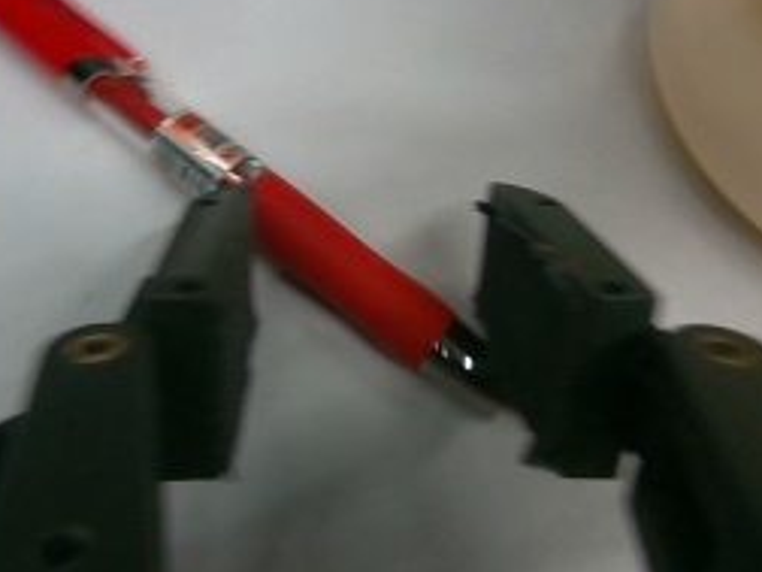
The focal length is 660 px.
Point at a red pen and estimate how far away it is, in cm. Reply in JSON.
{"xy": [358, 286], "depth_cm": 10.4}
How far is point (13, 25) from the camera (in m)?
0.130
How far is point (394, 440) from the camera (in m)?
0.102
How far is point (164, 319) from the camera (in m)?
0.070
